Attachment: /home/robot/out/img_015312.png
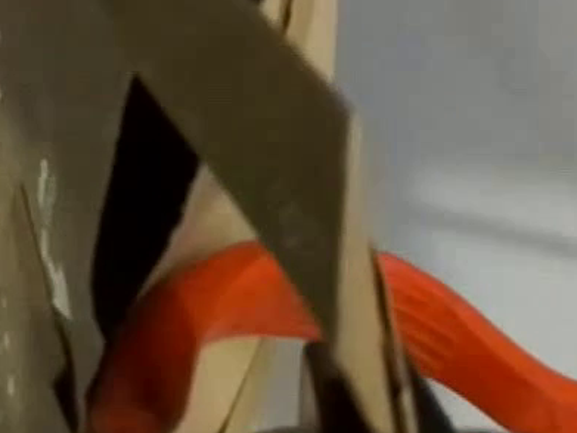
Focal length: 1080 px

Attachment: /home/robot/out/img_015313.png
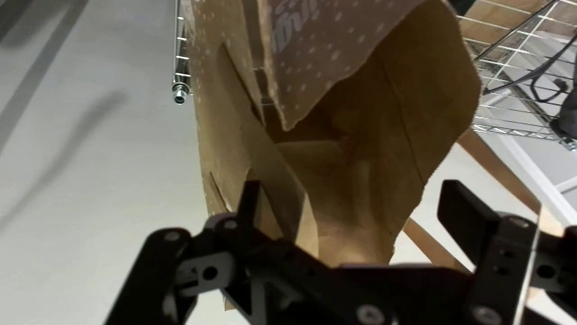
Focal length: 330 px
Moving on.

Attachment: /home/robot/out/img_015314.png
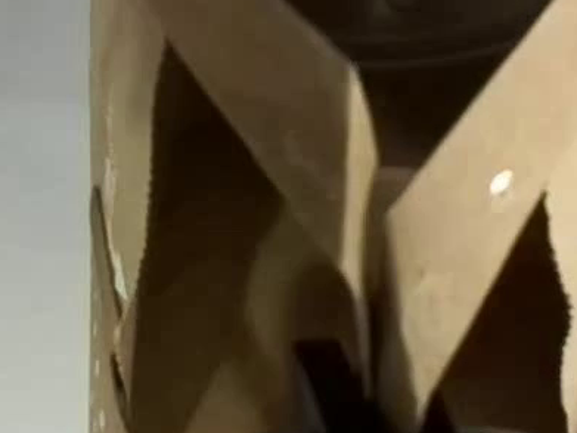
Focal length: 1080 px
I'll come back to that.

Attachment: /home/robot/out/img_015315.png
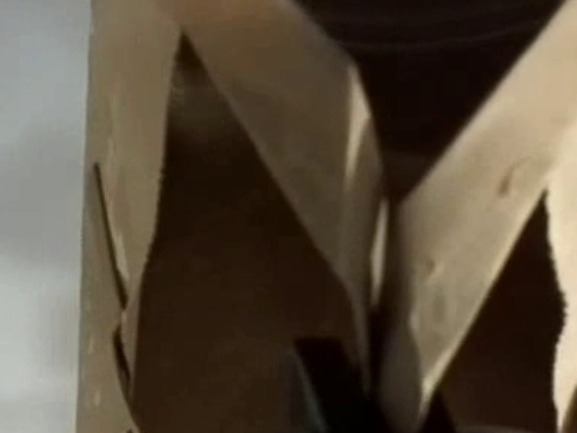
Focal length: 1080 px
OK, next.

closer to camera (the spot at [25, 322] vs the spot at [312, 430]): the spot at [312, 430]
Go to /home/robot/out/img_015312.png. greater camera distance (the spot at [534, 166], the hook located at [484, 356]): the spot at [534, 166]
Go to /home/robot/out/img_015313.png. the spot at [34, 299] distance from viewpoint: 41.8 centimeters
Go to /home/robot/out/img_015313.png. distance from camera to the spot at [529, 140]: 88.8 centimeters
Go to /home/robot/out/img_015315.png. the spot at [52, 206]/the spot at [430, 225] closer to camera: the spot at [430, 225]
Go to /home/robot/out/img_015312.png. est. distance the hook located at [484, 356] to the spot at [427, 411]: 8.3 centimeters
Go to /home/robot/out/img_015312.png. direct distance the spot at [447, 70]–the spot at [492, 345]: 59.3 centimeters
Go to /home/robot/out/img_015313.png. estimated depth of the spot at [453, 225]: 14.7 centimeters
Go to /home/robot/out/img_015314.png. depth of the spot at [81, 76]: 81.9 centimeters
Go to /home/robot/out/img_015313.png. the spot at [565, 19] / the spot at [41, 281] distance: 91.5 centimeters
